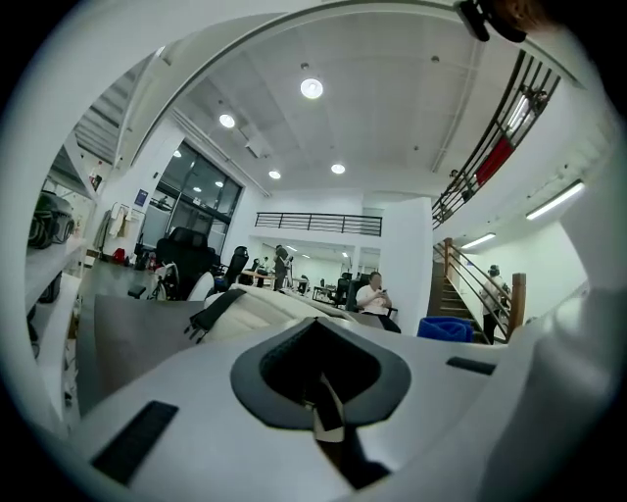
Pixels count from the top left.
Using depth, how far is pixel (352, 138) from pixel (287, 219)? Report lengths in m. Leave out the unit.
4.34
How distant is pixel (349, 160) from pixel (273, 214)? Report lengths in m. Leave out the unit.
4.28
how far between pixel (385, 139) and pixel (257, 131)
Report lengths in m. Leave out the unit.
4.69
